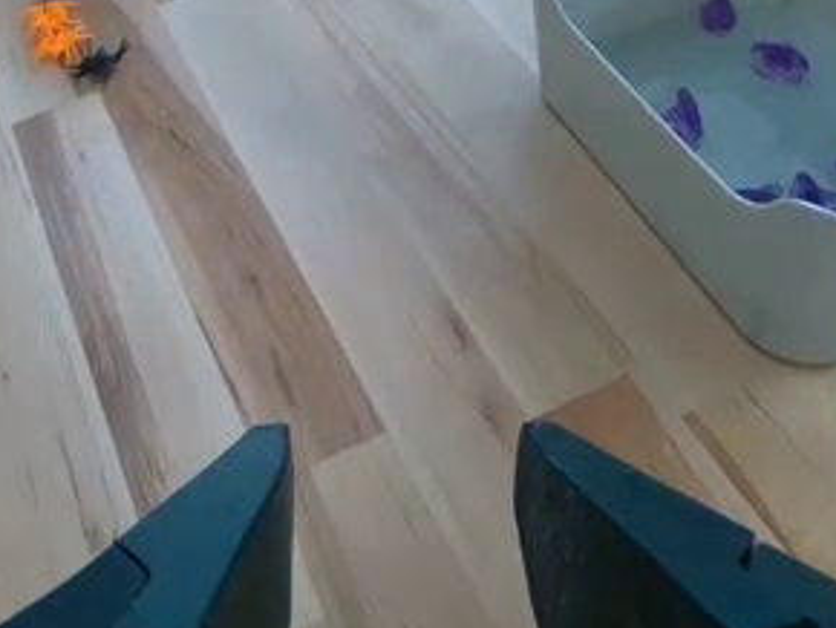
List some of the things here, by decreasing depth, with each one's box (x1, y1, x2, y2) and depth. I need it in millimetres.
- orange plastic spider: [23, 0, 81, 40], 481 mm
- orange plastic spider: [32, 23, 92, 66], 465 mm

